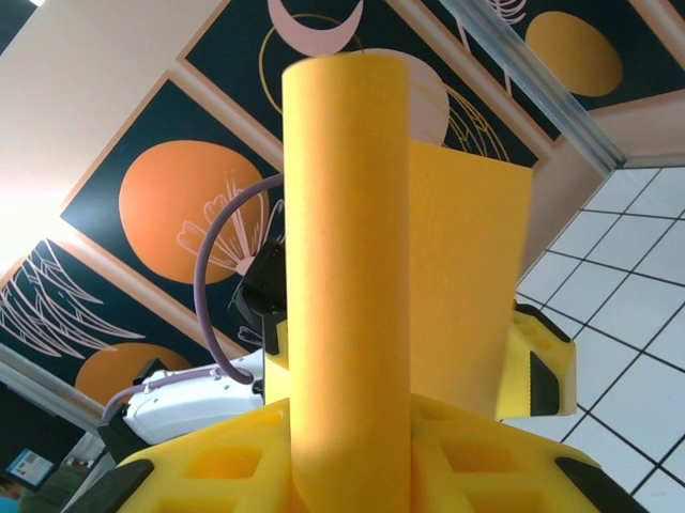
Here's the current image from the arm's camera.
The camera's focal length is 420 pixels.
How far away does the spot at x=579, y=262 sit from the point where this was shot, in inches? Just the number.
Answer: 27.8
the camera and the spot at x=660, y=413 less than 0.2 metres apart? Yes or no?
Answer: no
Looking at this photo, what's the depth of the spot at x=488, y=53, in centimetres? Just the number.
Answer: 78.1
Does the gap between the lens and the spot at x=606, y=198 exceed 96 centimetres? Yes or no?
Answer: no
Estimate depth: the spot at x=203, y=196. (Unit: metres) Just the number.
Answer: 0.753
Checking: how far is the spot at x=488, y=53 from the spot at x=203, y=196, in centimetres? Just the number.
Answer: 58.6
